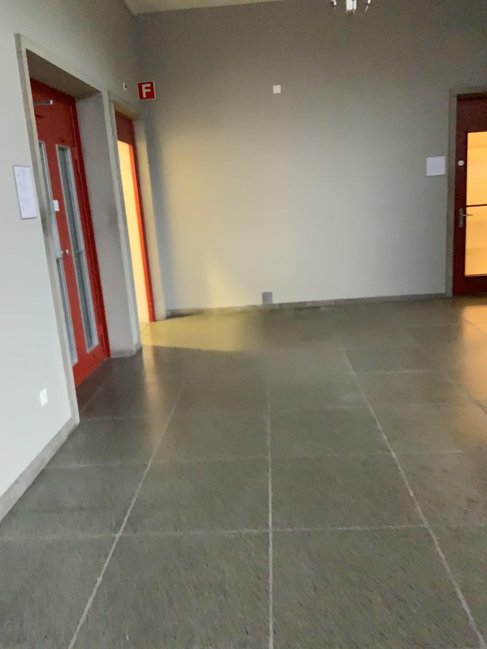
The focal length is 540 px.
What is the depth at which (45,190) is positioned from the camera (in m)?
3.78

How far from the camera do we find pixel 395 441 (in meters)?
3.14

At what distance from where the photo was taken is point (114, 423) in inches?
145

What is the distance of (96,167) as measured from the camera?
4.96m

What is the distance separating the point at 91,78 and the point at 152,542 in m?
3.75

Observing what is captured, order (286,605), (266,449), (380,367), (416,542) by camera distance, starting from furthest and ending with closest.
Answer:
(380,367) → (266,449) → (416,542) → (286,605)

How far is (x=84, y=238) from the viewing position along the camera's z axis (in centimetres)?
472

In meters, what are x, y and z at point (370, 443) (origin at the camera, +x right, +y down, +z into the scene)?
(0.74, 0.73, 3.14)

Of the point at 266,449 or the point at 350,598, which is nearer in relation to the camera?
the point at 350,598

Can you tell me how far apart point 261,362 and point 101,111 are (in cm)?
273

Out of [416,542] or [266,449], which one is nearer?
[416,542]

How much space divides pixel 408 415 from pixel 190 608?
200 cm

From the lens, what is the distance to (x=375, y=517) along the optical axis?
2.46 m

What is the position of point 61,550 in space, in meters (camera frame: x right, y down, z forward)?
(-0.79, 1.02, 2.37)

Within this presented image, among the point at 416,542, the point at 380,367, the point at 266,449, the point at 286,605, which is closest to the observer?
the point at 286,605

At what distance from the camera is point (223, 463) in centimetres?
303

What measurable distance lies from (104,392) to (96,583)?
221 centimetres

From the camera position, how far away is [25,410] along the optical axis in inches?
119

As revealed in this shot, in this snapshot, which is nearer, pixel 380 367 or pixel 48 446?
pixel 48 446

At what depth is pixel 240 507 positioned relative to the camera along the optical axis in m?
2.61

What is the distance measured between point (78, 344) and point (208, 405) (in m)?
1.32

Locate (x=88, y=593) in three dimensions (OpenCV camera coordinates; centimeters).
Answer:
(-59, 107, 209)

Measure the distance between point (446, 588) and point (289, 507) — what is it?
31.3 inches
